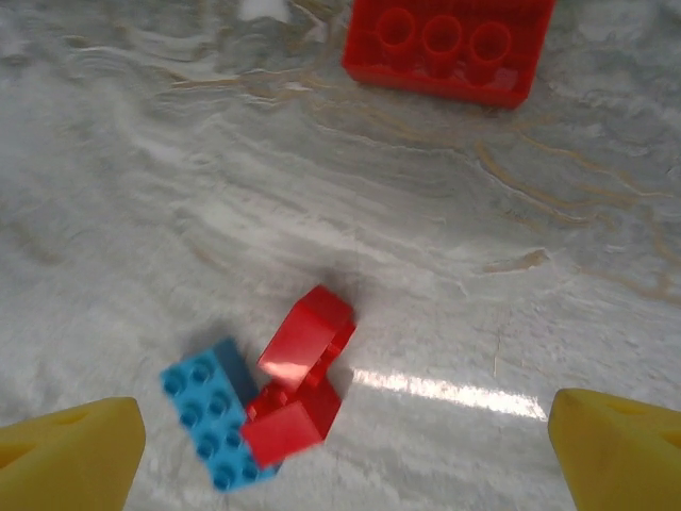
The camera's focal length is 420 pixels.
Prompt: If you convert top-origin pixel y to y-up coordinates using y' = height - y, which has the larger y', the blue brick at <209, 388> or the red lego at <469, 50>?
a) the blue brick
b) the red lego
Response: b

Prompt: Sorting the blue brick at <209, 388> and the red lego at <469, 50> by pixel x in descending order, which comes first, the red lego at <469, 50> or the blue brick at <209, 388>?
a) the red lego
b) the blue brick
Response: a

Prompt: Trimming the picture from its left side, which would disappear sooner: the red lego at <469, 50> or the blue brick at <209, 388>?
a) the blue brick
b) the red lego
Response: a

